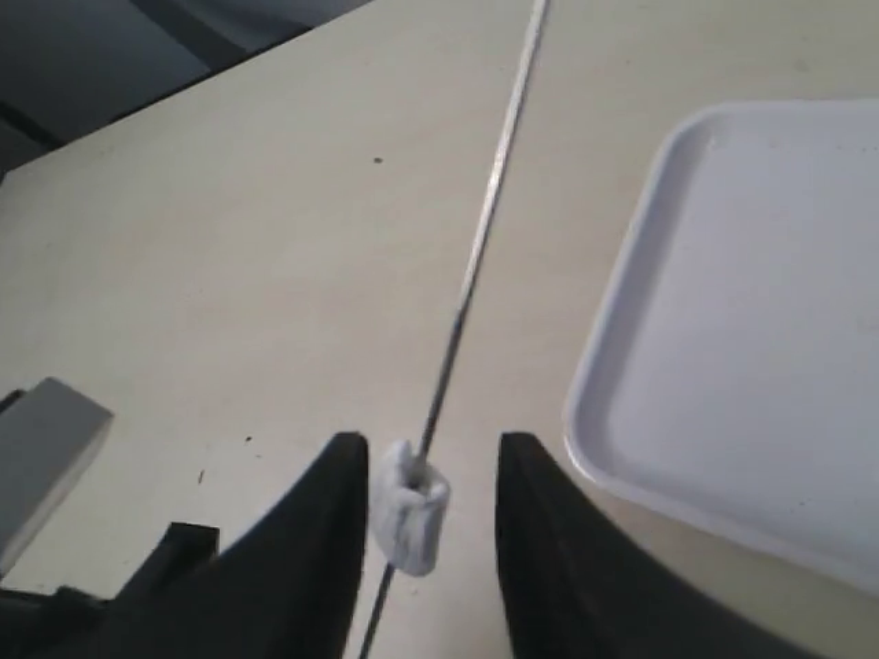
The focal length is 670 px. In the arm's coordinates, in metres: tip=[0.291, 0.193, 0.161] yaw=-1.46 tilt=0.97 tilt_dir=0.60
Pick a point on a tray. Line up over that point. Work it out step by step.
Tray: pixel (721, 411)
Going straight down, the gripper lands at: (699, 571)
Offset right in the image: about 0.018 m
Offset up in the image: about 0.060 m
Image right, in the arm's axes = (cos(yaw), sin(yaw)) = (cos(-1.46), sin(-1.46)) = (0.111, -0.994)
Image up, in the arm's axes = (-sin(yaw), cos(yaw)) = (0.994, 0.111)
Move = offset right * image right + offset up * image up = 0.018 * (0.111, -0.994) + 0.060 * (0.994, 0.111) = (0.062, -0.011) m
New position = tip + move = (0.291, 0.193) + (0.062, -0.011) = (0.353, 0.182) m
Length of the move = sqrt(0.062^2 + (-0.011)^2) = 0.063 m
Lined up before moving (within 0.02 m)? 0.063 >= 0.02, so no
